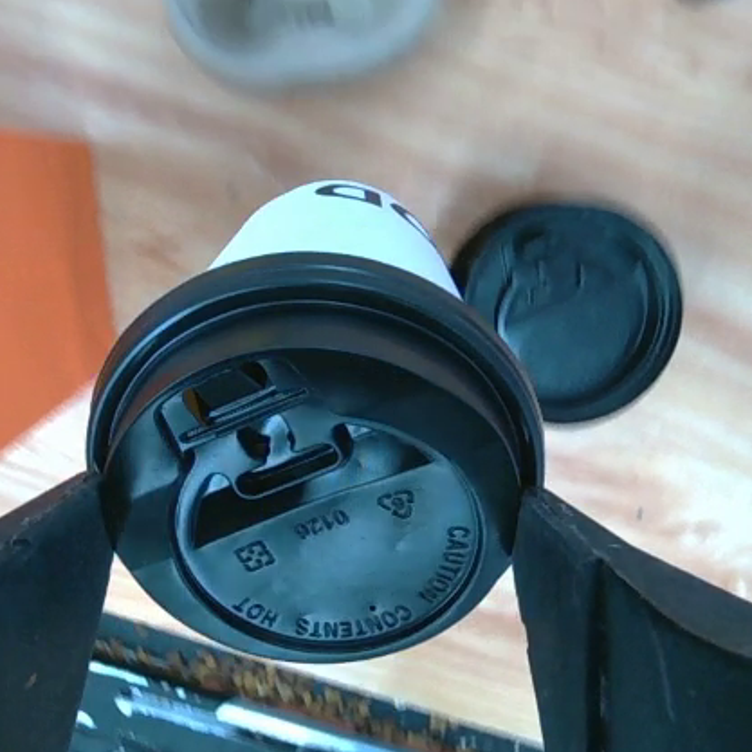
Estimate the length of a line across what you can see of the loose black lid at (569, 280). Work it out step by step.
Real size: about 9.4 cm
Opposite edges: (518, 205), (645, 391)
Size in the image = sqrt((645 - 518)^2 + (391 - 205)^2) = 225 px
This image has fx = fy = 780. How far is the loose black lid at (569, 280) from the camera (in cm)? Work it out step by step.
Distance = focal length * real size / size in the image = 780 * 9.4 / 225 = 32.6 cm
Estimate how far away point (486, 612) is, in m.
0.429
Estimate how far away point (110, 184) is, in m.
0.378
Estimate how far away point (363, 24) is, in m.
0.304
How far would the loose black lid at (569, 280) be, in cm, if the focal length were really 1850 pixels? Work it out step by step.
Distance = focal length * real size / size in the image = 1850 * 9.4 / 225 = 77.3 cm
